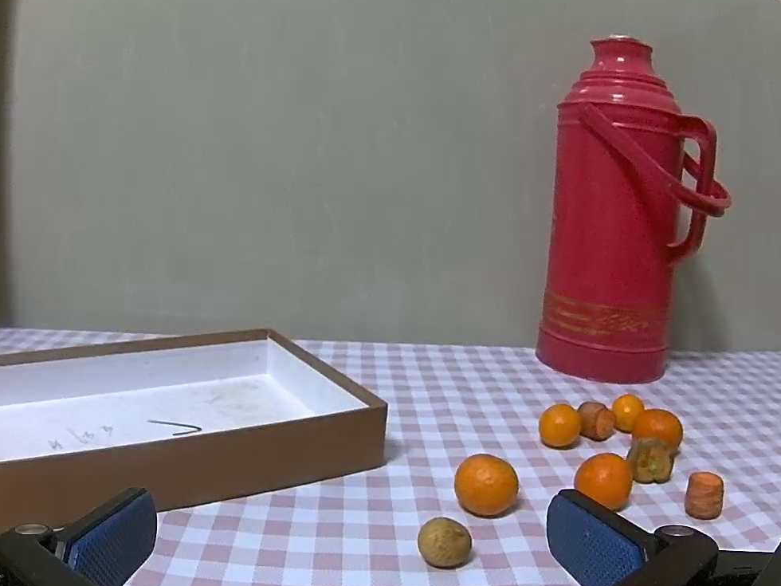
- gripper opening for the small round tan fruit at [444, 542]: 2.8 cm
